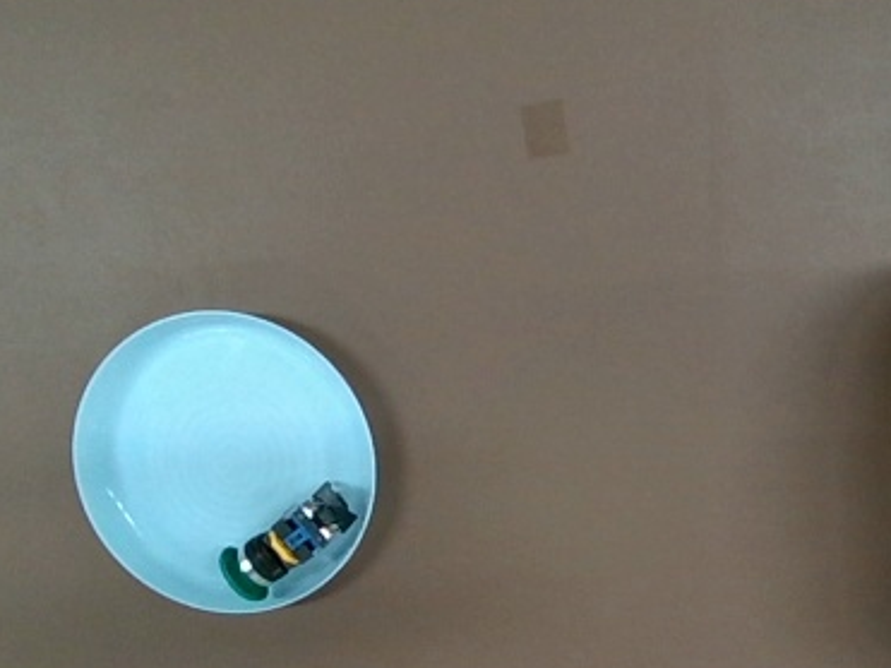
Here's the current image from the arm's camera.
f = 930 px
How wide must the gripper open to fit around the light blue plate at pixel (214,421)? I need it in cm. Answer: 18.5 centimeters
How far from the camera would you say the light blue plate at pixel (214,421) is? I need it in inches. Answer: 22.3 inches
